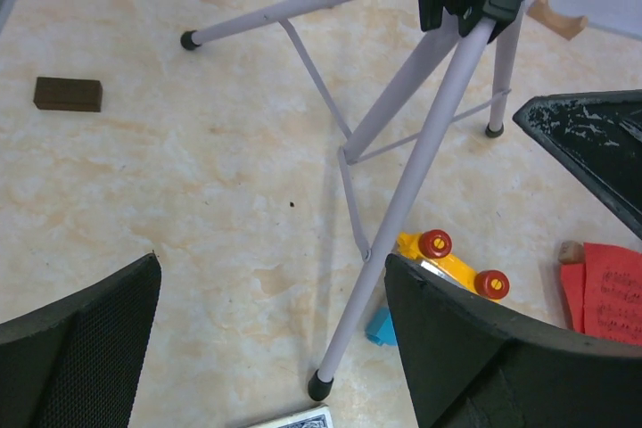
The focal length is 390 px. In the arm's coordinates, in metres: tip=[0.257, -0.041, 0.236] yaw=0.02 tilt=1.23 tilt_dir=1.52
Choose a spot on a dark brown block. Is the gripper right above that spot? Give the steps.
Dark brown block: pixel (67, 94)
Where the gripper would land: (228, 318)
Gap right in the image ≈ -0.170 m
Gap up in the image ≈ 0.211 m
Image right, in the arm's axes = (cos(yaw), sin(yaw)) = (cos(0.02), sin(0.02)) = (1.000, 0.020)
Image up, in the arm's axes = (-sin(yaw), cos(yaw)) = (-0.020, 1.000)
Move = gap right × image right + gap up × image up = -0.170 × (1.000, 0.020) + 0.211 × (-0.020, 1.000) = (-0.174, 0.208) m
Target = tip + move = (0.257, -0.041) + (-0.174, 0.208) = (0.083, 0.167) m
Length of the move = √((-0.174)² + 0.208²) = 0.271 m
Lined up (within 0.02 m)? 0.271 ≥ 0.02, so no
